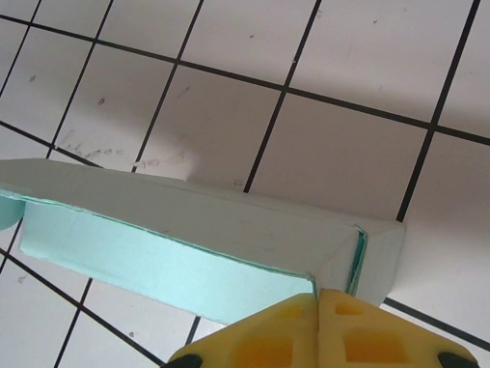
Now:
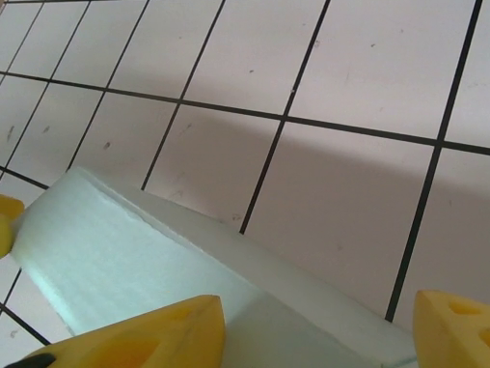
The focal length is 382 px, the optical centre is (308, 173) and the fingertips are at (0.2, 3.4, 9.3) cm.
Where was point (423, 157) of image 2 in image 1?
[417, 139]
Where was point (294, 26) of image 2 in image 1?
out of view
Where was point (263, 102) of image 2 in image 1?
[264, 71]
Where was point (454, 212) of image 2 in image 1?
[441, 192]
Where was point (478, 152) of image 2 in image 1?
[467, 138]
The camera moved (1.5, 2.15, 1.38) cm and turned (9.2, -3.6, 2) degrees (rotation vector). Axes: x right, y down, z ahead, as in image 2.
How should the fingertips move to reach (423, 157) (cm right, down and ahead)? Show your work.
Match in image 1: (417, 139)
Lens distortion: small
With the camera's turn undone = (417, 139) rotated by (-9.2, 3.6, -2) degrees = (443, 196)
Disparity in y = 196 − 157 = 39 px
Pixels from centre = 196 − 173 = 23 px
Depth = (focal length × move down − pixels from centre × move ahead) / disparity = (382 × 2.15 − 23 × 1.38) / 39 = (821.3 − 31.74) / 39 = 789.56 / 39 = 20.2 cm
Right of the camera = (x − centre x) × depth / focal length = (423 − 308) × 20.2 / 382 = 6.1 cm
Down from the camera = (y − centre y) × depth / focal length = (157 − 173) × 20.2 / 382 = -0.8 cm
From the fingertips = (right, down, depth) − fingertips = (6.1, -0.8, 20.2) − (0.2, 3.4, 9.3) = (5.9, -4.2, 10.9) cm
Between the fingers? no
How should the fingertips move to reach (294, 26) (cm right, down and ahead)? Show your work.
Match in image 1: out of view, so can't triangulate
Estimated depth ≈ 27.1 cm
Right of the camera = (x − centre x) × depth / focal length = (294 − 308) × 27.1 / 382 = -1.0 cm
Down from the camera = (y − centre y) × depth / focal length = (26 − 173) × 27.1 / 382 = -10.4 cm
From the fingertips = (right, down, depth) − fingertips = (-1.0, -10.4, 27.1) − (0.2, 3.4, 9.3) = (-1.2, -13.8, 17.8) cm
Between the fingers? no
